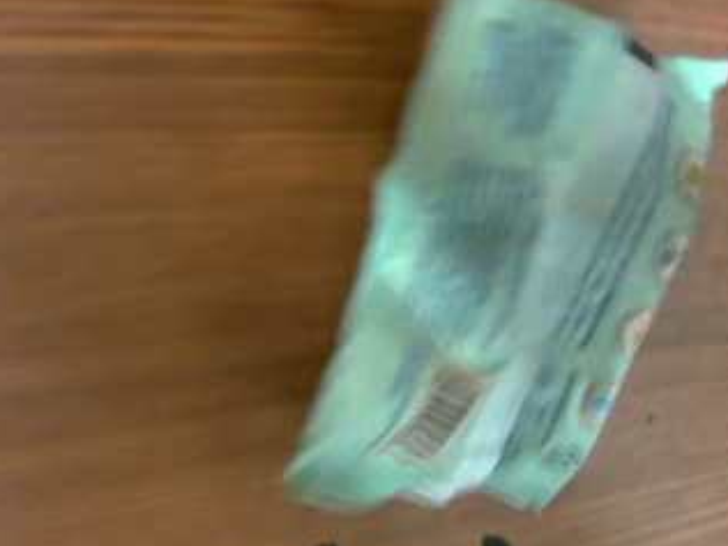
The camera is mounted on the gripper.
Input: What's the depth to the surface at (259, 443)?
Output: 186 millimetres
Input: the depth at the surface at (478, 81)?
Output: 167 millimetres
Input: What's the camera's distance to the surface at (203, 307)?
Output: 174 millimetres
